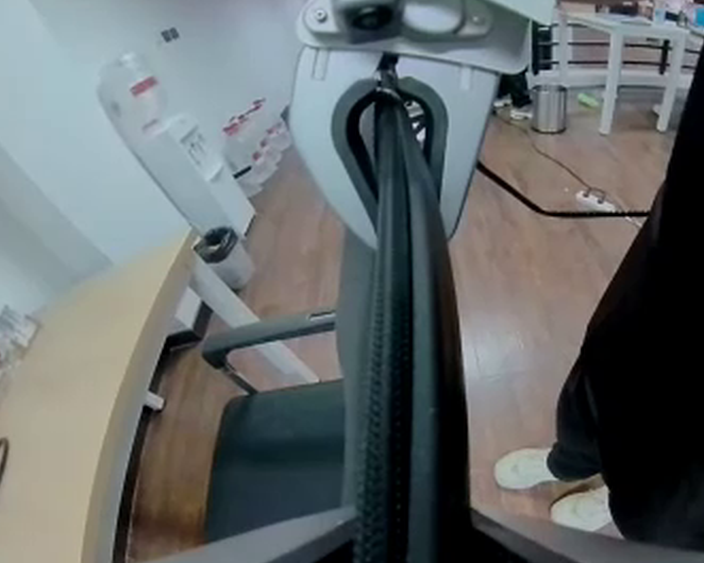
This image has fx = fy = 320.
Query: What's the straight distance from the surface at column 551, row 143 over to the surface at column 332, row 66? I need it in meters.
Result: about 2.309 m
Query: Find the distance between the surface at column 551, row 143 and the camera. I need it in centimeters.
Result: about 184.3 cm
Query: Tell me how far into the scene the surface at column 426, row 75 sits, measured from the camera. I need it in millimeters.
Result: about 141 mm
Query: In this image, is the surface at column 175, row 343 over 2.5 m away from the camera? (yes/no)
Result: no
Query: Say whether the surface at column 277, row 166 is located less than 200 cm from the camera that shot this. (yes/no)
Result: no
